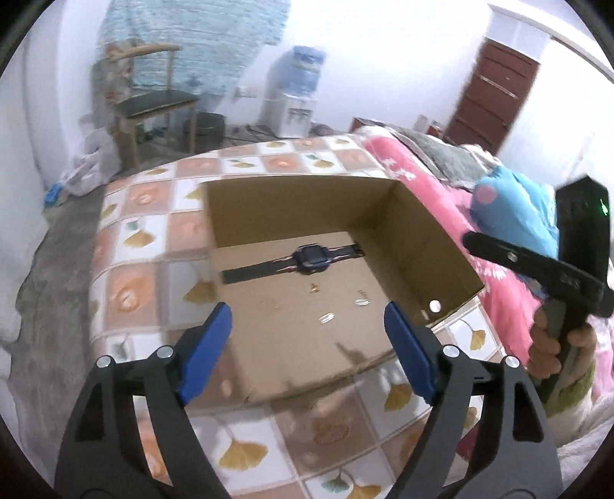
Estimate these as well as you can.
Estimate the real-world distance between the spot at (247,147) and the spot at (250,439). In inches, please.
Measured point to point, the spot at (247,147) and the spot at (250,439) are 23.1 inches apart.
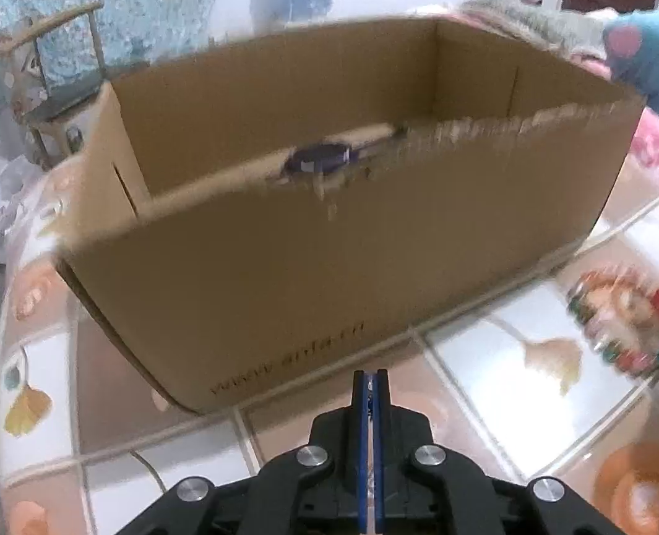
Estimate the real-world distance between the spot at (385,139) and the spot at (305,318). In inches, please.
Measured point to point, the spot at (385,139) and the spot at (305,318) are 9.0 inches apart.
